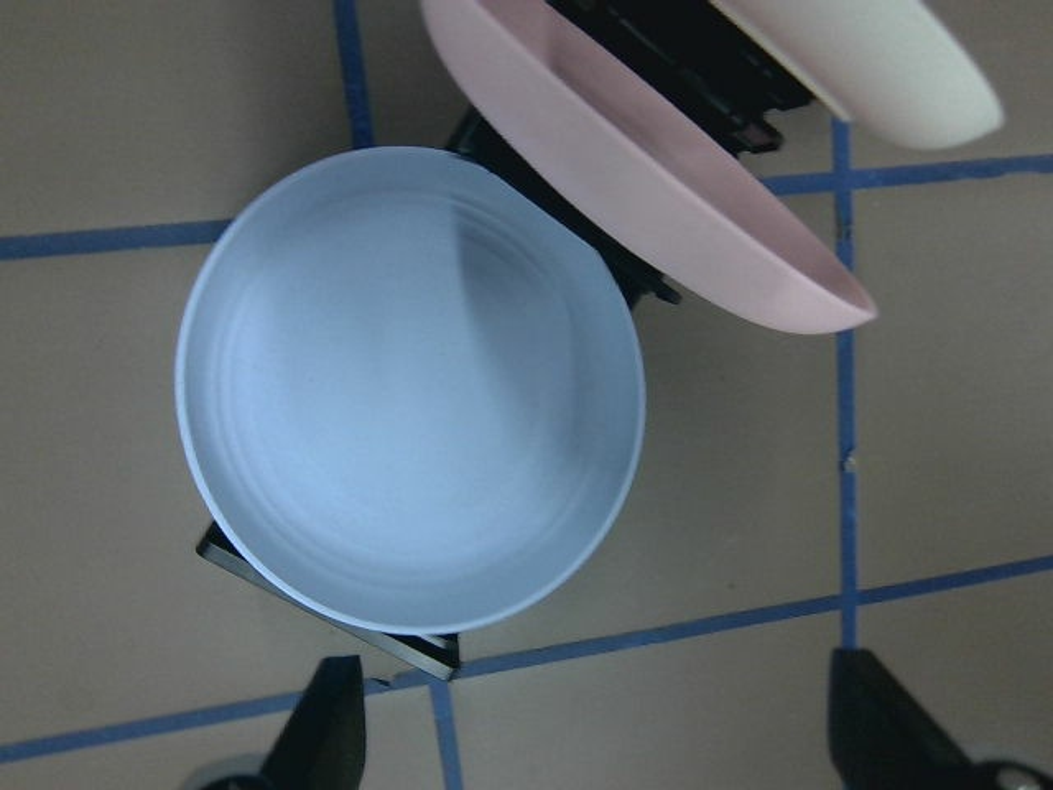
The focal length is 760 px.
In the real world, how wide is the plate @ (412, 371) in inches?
7.9 inches.
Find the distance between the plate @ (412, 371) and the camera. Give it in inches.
14.0 inches.
